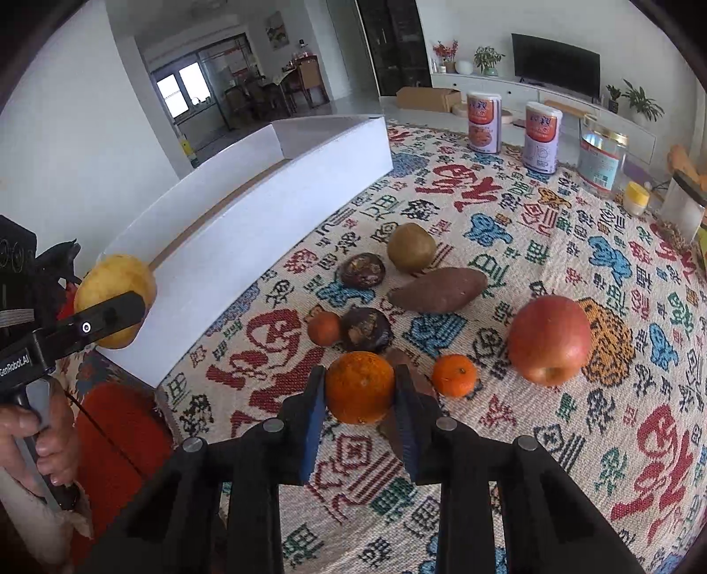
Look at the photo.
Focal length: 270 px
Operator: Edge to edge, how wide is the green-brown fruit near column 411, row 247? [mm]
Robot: I'd estimate 48 millimeters.
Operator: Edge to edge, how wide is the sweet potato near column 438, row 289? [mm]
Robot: I'd estimate 38 millimeters.
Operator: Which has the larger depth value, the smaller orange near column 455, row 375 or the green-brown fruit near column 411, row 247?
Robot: The green-brown fruit is further.
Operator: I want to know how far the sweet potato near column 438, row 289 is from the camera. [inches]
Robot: Around 8.6 inches.
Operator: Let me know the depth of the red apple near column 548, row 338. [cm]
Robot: Depth: 14.2 centimeters.
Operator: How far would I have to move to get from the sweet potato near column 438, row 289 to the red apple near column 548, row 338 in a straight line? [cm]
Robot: Estimated: 10.0 centimeters.
